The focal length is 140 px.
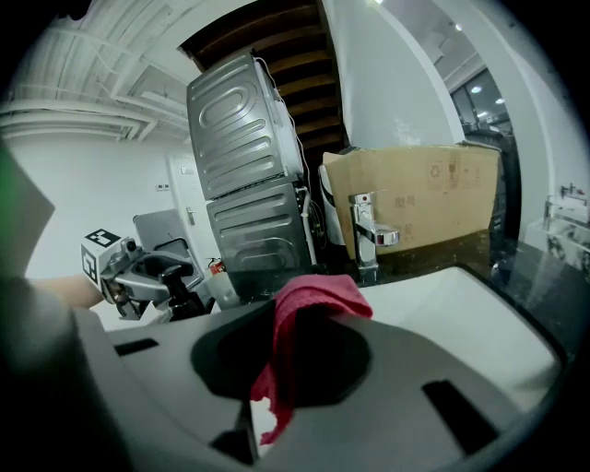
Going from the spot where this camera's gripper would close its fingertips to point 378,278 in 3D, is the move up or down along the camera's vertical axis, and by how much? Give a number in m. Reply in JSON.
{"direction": "down", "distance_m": 0.038}

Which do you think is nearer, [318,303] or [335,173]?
[318,303]

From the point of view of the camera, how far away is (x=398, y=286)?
224mm

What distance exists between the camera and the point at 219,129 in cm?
56.0

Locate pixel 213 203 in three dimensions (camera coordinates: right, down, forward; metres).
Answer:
(-0.396, -0.172, 0.685)

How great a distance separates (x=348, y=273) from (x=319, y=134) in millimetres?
2143

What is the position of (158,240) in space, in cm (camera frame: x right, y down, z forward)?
(-156.0, 5.7, 132.1)

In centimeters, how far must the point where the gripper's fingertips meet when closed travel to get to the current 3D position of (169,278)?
15.7

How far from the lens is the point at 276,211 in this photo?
624mm

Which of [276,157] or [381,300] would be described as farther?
[276,157]

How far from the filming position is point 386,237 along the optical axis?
178 millimetres

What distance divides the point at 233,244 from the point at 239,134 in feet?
1.84

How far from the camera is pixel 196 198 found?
7.256 ft

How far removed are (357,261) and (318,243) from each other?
424mm

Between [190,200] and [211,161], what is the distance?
1952 mm

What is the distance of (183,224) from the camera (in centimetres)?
190.3

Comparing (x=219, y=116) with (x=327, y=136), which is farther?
(x=327, y=136)

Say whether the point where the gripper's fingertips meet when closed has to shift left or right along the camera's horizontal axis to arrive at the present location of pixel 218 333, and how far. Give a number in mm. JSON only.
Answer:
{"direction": "left", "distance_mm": 24}

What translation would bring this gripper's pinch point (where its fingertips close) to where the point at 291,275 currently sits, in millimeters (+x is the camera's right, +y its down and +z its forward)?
(18, 52, 254)

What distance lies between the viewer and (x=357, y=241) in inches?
11.58

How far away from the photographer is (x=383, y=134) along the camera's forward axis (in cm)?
87.1

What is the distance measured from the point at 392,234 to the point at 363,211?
0.348ft

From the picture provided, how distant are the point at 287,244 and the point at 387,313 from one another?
20.16 inches

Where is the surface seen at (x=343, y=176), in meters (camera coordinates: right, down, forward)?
(0.177, -0.187, 0.405)

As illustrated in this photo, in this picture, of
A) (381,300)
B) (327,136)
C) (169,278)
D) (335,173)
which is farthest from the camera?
(327,136)

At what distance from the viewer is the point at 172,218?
1586 mm

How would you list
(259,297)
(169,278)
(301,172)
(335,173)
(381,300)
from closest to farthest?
1. (169,278)
2. (381,300)
3. (259,297)
4. (335,173)
5. (301,172)
